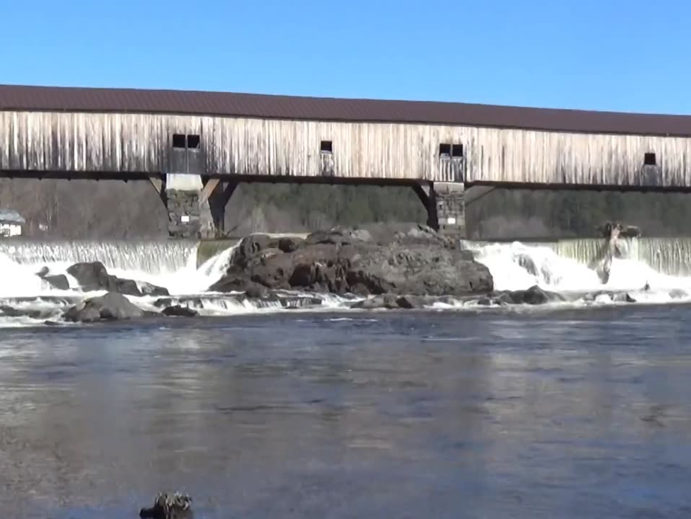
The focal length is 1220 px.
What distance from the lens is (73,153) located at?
3570 centimetres

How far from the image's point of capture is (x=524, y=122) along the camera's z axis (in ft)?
132

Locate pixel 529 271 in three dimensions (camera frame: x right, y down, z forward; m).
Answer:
(5.39, 0.35, 35.85)

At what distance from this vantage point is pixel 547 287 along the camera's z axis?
1391 inches

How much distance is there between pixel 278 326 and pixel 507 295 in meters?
9.35

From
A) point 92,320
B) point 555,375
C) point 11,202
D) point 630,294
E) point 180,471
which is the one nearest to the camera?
point 180,471

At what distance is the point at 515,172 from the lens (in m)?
39.7

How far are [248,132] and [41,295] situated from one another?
1029cm

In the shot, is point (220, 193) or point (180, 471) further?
point (220, 193)

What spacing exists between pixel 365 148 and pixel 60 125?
30.8 feet

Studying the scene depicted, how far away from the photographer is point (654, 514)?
7288mm

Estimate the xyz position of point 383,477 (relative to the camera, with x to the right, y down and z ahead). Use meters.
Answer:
(0.26, 1.48, 8.28)

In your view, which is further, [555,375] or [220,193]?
[220,193]

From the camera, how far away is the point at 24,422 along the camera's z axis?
1056cm

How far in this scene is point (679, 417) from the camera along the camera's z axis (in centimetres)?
1077

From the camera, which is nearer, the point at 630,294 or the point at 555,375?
the point at 555,375

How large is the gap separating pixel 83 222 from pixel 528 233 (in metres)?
25.0

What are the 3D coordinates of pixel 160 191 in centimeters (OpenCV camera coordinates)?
(-562, -206, 3683)

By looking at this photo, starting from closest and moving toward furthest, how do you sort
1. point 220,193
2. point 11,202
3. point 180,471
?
point 180,471
point 220,193
point 11,202

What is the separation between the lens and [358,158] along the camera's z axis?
38214 millimetres

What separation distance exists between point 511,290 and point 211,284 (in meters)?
7.99

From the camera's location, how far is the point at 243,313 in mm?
26511

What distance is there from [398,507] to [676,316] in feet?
63.7
